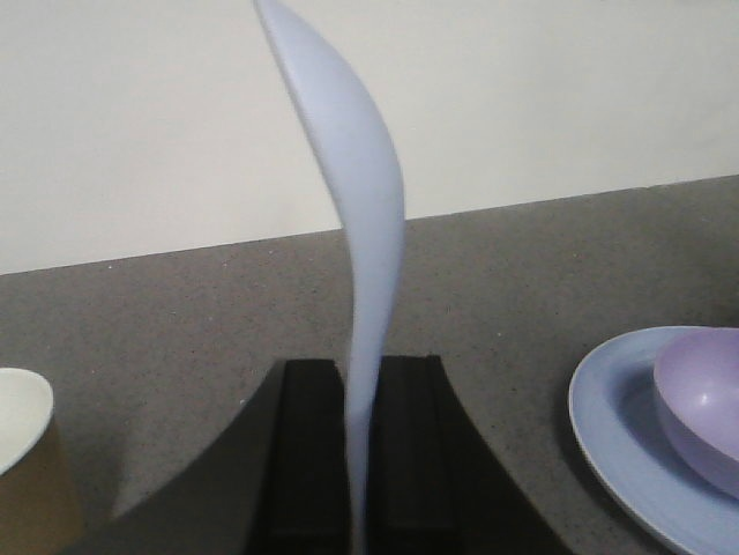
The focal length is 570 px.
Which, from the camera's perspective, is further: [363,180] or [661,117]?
[661,117]

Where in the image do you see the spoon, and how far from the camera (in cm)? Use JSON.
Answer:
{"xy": [357, 208], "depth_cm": 8.6}

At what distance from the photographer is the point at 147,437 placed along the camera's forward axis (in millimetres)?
433

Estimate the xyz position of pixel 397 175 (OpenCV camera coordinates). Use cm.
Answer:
(0.6, -1.3, 9.2)

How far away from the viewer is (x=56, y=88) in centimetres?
58.1

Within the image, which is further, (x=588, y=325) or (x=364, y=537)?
(x=588, y=325)

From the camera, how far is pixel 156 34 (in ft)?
1.89

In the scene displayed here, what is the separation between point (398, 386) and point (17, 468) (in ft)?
0.74

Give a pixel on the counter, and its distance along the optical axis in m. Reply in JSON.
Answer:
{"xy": [174, 323], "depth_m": 0.561}

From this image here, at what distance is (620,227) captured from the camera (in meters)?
0.69

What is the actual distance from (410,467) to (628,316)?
510mm

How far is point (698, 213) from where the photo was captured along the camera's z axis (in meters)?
0.70

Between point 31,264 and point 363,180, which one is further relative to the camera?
point 31,264

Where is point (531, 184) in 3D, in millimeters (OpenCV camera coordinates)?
(227, -95, 746)

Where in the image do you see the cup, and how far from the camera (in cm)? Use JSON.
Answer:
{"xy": [24, 461], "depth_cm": 25.4}

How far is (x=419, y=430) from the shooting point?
91 mm

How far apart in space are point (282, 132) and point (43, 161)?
0.26 m

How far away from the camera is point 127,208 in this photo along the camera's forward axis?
65.6 centimetres

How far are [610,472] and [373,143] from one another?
0.34 metres

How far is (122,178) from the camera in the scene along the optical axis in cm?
63.8
